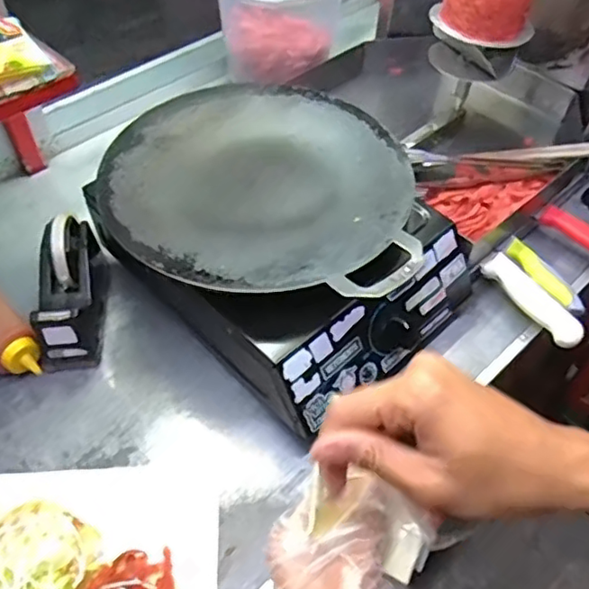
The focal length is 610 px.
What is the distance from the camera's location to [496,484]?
0.293m

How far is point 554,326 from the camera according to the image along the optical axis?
68.7 cm

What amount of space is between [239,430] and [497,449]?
0.395 meters

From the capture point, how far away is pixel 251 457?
629 mm

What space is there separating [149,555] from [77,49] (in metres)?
0.954

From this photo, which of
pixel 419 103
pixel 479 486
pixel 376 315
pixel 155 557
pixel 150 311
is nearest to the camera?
pixel 479 486

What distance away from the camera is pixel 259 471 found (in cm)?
61.9

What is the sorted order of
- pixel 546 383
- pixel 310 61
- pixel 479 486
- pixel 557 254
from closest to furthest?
pixel 479 486
pixel 557 254
pixel 310 61
pixel 546 383

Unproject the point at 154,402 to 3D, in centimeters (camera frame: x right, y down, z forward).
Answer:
(-15.3, 11.8, 66.3)

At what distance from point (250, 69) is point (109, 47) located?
1.214ft

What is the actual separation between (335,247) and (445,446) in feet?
1.086

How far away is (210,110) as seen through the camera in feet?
2.444

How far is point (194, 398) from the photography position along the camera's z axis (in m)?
0.667

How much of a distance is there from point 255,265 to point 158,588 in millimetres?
300

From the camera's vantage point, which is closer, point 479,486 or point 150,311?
point 479,486

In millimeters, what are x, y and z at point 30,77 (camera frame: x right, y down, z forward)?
(-246, -202, 565)

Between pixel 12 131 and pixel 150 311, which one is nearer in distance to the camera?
pixel 150 311

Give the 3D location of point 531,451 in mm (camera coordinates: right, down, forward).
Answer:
(114, 75, 291)

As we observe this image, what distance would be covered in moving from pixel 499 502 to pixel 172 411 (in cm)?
43.1

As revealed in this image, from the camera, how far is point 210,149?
707 millimetres

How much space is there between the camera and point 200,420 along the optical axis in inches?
25.71

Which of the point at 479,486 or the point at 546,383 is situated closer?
the point at 479,486

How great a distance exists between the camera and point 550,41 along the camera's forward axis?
2.864ft
